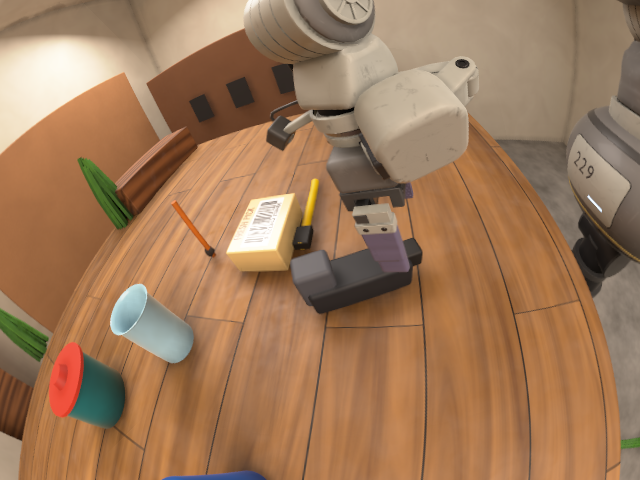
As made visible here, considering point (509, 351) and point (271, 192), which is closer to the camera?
point (509, 351)

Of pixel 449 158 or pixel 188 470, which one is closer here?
pixel 449 158

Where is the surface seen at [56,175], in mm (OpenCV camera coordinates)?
(-1448, -354, 792)

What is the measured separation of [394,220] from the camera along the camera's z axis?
18.3 cm

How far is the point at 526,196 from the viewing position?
34.5 centimetres

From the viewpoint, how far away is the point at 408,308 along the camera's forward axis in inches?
11.26

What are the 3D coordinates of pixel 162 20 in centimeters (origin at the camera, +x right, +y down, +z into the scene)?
(-140.2, -195.4, 129.2)

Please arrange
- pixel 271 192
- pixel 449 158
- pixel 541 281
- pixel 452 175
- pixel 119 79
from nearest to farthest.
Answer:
pixel 449 158 → pixel 541 281 → pixel 452 175 → pixel 271 192 → pixel 119 79

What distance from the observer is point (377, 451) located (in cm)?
18.3

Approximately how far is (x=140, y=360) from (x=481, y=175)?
0.716m

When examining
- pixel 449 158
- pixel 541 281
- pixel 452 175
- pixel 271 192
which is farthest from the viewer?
pixel 271 192

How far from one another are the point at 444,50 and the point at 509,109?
812 millimetres

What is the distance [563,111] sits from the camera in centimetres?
135.7

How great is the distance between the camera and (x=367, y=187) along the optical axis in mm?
177

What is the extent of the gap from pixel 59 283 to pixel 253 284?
1374 mm

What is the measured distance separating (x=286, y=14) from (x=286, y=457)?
36.5cm

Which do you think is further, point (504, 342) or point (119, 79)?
point (119, 79)

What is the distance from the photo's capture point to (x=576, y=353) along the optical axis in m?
0.164

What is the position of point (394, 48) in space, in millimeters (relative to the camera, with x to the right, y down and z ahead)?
(568, -1459, 1461)

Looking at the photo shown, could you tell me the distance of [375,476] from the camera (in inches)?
6.45

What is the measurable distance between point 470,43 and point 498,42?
0.265 metres

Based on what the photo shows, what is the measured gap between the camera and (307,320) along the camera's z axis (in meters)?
0.312

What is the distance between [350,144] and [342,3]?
97mm
